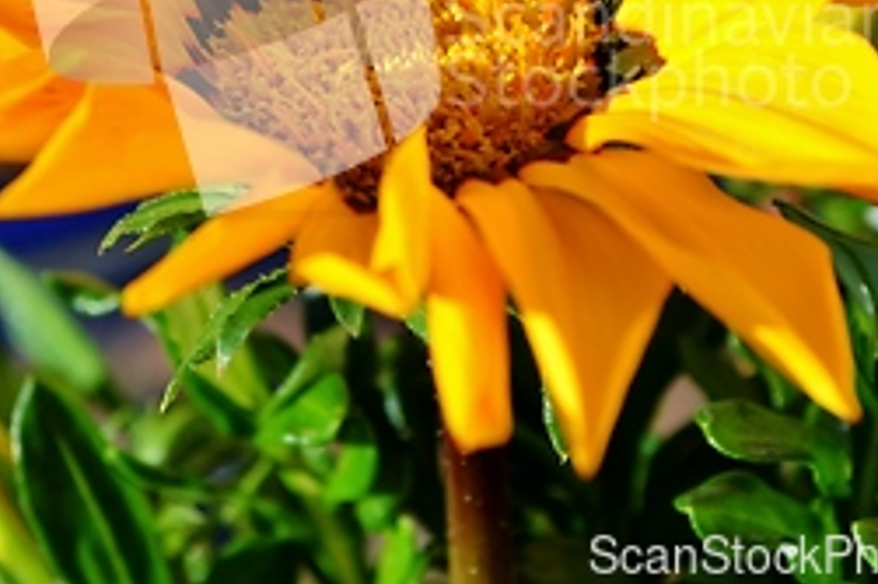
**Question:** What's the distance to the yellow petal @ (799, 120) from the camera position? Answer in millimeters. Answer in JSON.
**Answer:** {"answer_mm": 171}

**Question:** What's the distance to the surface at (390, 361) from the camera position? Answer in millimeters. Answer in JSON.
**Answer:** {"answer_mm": 228}

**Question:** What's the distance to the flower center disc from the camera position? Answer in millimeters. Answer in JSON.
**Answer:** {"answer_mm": 187}

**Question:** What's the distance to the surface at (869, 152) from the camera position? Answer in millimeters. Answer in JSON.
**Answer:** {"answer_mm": 168}

